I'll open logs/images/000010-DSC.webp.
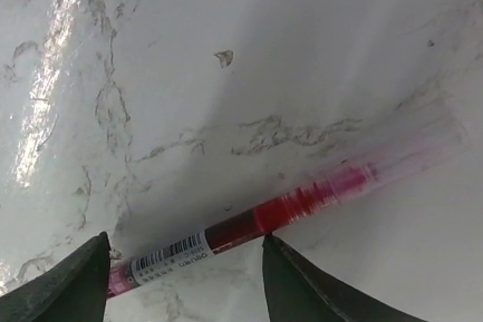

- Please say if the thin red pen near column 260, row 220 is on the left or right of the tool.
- right
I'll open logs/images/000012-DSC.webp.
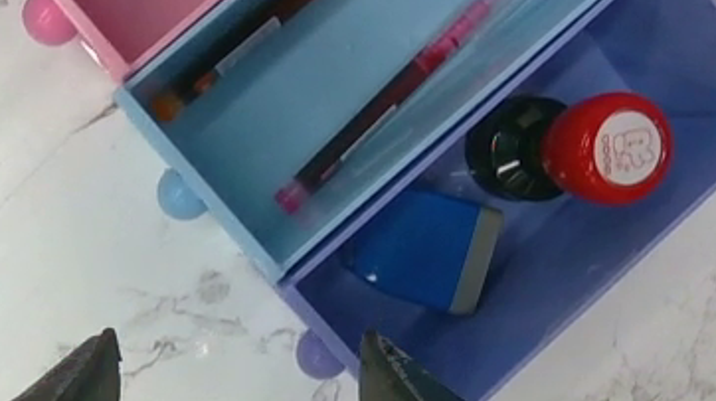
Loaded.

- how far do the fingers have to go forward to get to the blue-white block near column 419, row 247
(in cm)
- 10.6 cm
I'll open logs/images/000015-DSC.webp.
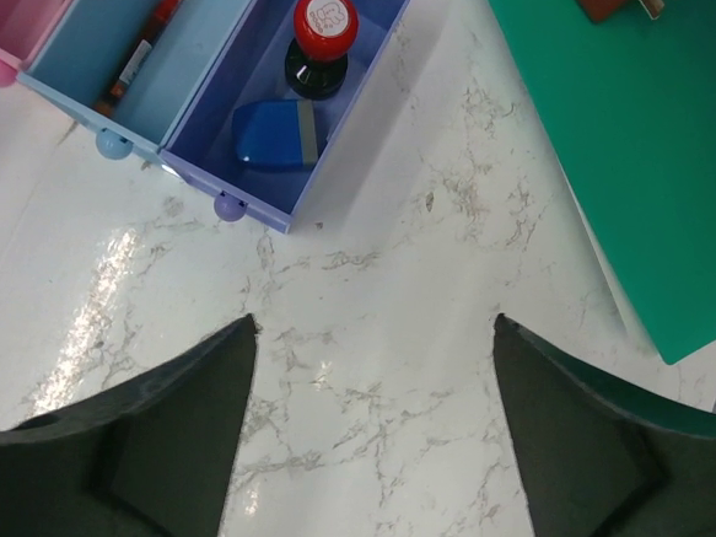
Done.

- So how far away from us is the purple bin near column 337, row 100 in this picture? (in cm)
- 33.5 cm
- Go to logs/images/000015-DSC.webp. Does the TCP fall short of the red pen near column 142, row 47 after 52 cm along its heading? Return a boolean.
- false
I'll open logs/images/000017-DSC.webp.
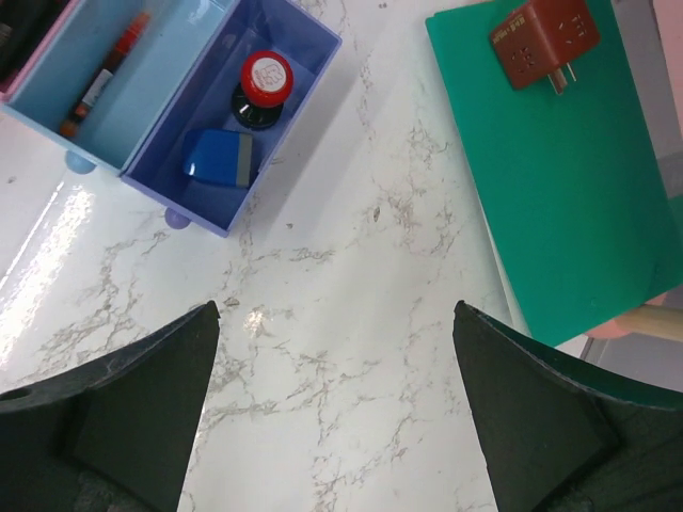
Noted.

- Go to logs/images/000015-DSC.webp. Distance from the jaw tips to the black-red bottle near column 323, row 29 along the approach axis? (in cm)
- 18.2 cm
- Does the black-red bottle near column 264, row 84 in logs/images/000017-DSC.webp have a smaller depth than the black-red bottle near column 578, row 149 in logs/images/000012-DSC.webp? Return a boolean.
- false
